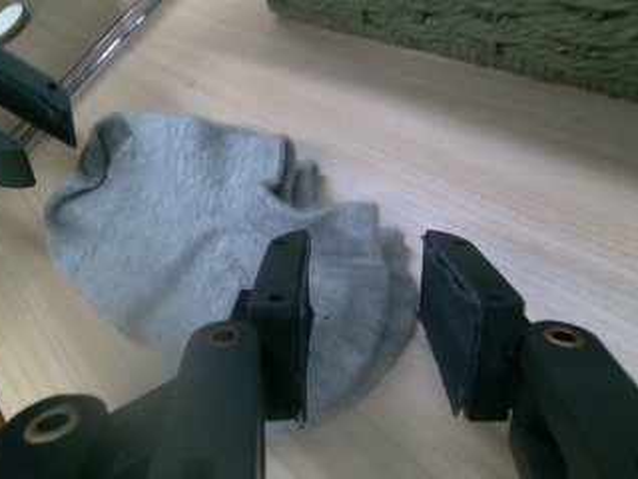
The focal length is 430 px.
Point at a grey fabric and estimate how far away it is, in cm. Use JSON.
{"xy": [190, 188], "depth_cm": 14.9}
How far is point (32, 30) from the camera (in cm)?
30.6
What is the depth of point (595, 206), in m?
0.115
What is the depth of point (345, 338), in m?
0.101
